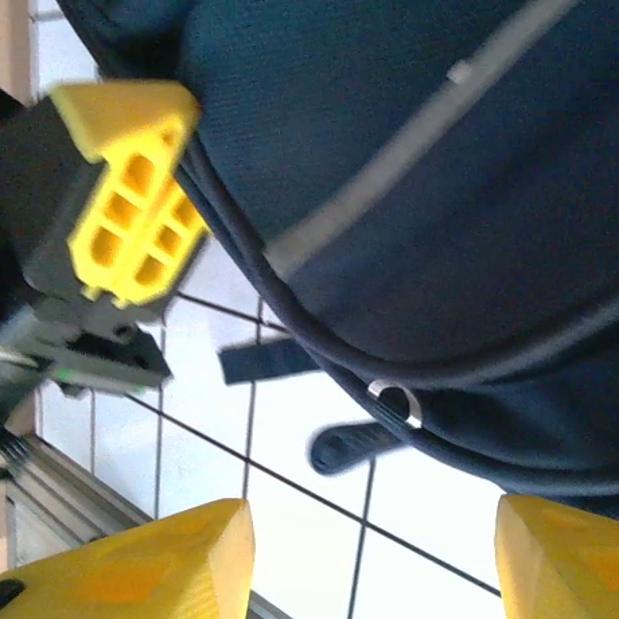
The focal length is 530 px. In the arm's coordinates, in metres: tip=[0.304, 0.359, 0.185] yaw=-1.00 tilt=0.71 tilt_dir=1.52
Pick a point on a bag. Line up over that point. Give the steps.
Bag: pixel (509, 211)
Spot straight below the gripper: (492, 446)
Gap right in the picture ~ 0.005 m
Gap up in the picture ~ 0.059 m
Picture right, in the arm's axes = (cos(yaw), sin(yaw)) = (cos(-1.00), sin(-1.00)) = (0.540, -0.841)
Picture up, in the arm's axes = (-sin(yaw), cos(yaw)) = (0.841, 0.540)
Move = gap right * picture right + gap up * picture up = 0.005 * (0.540, -0.841) + 0.059 * (0.841, 0.540) = (0.052, 0.028) m
Target = tip + move = (0.304, 0.359) + (0.052, 0.028) = (0.356, 0.387) m
Distance to move = sqrt(0.052**2 + 0.028**2) = 0.059 m
Lined up before moving (within 0.02 m)? 0.059 >= 0.02, so no
